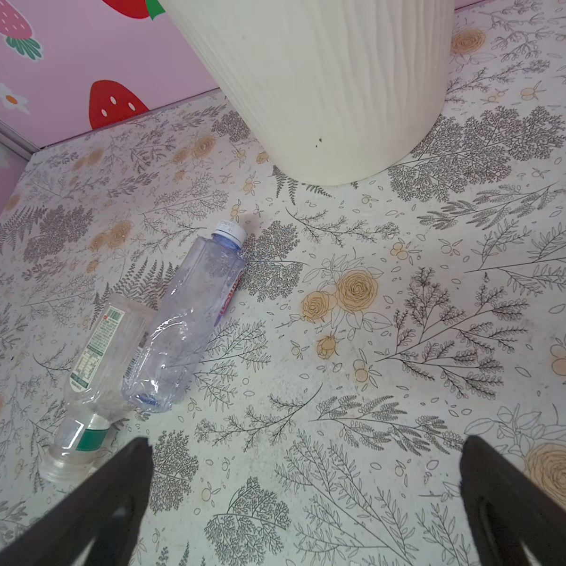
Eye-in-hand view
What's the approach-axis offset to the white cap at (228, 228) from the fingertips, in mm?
252 millimeters
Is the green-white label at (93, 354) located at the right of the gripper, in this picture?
no
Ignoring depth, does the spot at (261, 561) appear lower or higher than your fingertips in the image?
lower
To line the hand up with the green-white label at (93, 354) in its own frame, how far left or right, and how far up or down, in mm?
199 millimeters left, 110 millimeters down
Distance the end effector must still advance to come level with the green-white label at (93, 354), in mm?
177 millimeters
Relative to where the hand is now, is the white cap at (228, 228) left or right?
left
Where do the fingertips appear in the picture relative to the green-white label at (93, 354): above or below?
below
